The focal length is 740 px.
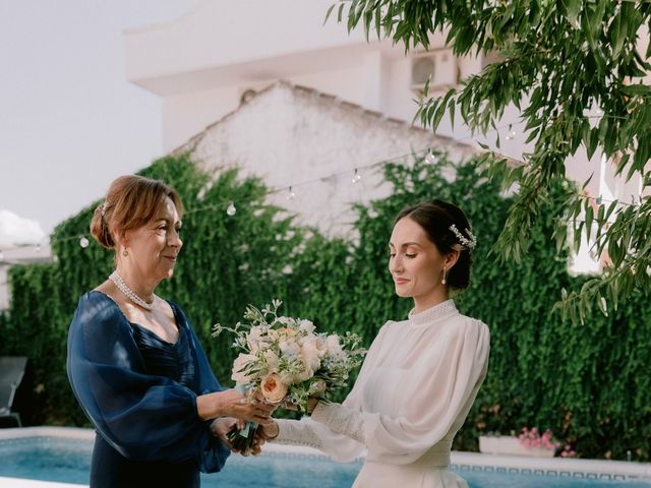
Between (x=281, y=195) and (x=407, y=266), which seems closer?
(x=407, y=266)

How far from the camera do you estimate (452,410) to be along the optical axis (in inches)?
82.1

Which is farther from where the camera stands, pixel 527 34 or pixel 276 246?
pixel 276 246

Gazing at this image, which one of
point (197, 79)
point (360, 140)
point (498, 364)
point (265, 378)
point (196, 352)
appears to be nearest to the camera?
point (265, 378)

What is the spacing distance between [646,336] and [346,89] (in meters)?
6.10

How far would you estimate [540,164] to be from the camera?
2.47 metres

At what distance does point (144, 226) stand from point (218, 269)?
259 inches

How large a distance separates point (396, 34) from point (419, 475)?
1.31 metres

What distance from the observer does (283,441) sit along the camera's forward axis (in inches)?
94.0

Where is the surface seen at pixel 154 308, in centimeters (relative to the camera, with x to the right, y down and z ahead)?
(-58, 22, 252)

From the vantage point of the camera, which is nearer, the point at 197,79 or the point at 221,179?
the point at 221,179

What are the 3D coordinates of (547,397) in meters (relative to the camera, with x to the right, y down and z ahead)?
(2.22, 1.53, 7.41)

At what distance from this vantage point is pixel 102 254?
945 centimetres

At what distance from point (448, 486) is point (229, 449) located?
76 cm

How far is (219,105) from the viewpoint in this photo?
1259cm

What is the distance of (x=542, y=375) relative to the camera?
7.40m

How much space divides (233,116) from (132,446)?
7886mm

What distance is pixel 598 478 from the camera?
6859 mm

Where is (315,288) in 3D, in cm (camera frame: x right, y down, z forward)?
(-11, 50, 836)

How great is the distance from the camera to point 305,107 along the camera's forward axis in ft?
31.0

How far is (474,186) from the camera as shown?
7.83 m

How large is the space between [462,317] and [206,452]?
955 mm

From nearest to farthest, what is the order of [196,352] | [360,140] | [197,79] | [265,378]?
[265,378]
[196,352]
[360,140]
[197,79]
